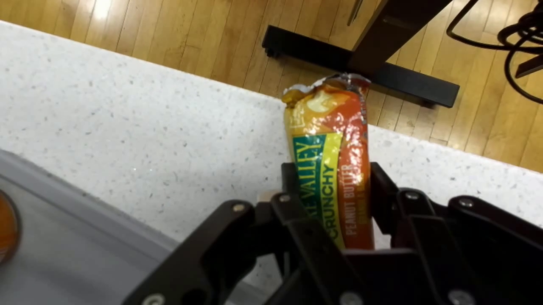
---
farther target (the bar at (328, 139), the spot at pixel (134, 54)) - the spot at pixel (134, 54)
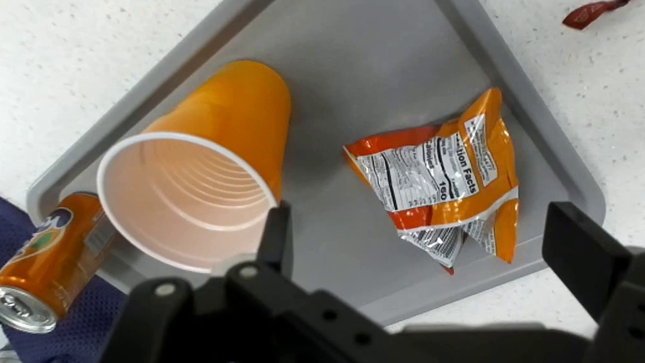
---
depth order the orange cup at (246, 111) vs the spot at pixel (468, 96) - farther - the spot at pixel (468, 96)
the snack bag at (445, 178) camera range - 313 millimeters
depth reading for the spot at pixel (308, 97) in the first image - 152 millimeters
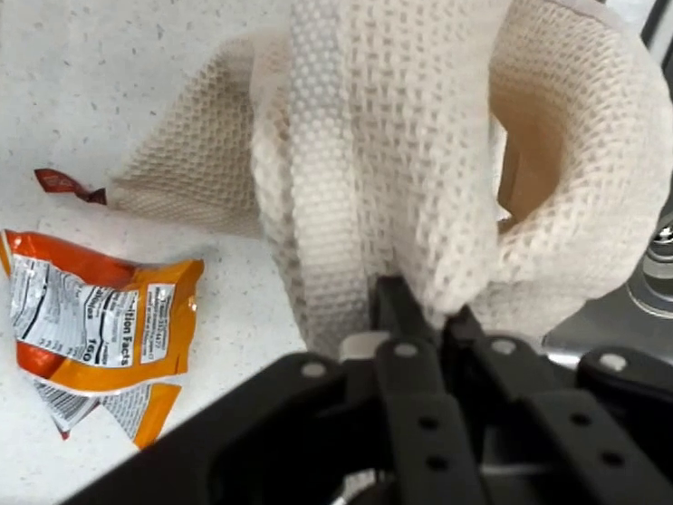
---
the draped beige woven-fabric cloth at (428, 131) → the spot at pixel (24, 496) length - 433 millimeters
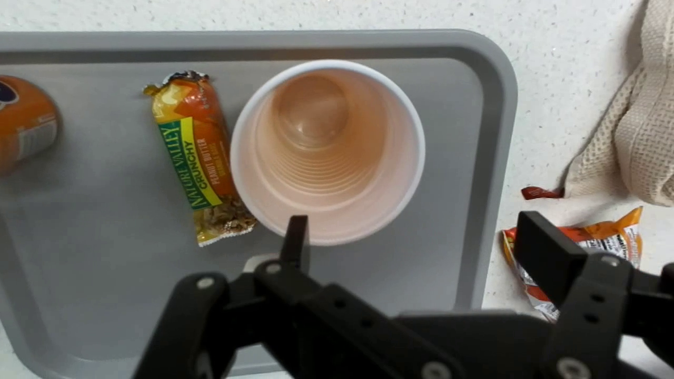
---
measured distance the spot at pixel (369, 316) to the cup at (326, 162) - 198 millimeters
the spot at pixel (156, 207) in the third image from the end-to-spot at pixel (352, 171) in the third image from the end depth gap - 83 millimeters
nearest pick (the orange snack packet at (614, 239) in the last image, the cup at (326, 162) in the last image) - the cup
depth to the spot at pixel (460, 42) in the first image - 937 millimeters
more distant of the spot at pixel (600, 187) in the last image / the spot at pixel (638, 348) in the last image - the spot at pixel (638, 348) in the last image
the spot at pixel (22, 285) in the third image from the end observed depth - 335 millimeters
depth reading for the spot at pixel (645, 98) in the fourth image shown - 298 millimeters
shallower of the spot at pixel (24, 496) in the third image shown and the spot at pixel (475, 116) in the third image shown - the spot at pixel (475, 116) in the third image shown
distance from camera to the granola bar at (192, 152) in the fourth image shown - 261 millimeters
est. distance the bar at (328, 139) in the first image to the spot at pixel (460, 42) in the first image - 1008 millimeters
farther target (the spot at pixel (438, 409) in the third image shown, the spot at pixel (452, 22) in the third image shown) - the spot at pixel (452, 22) in the third image shown
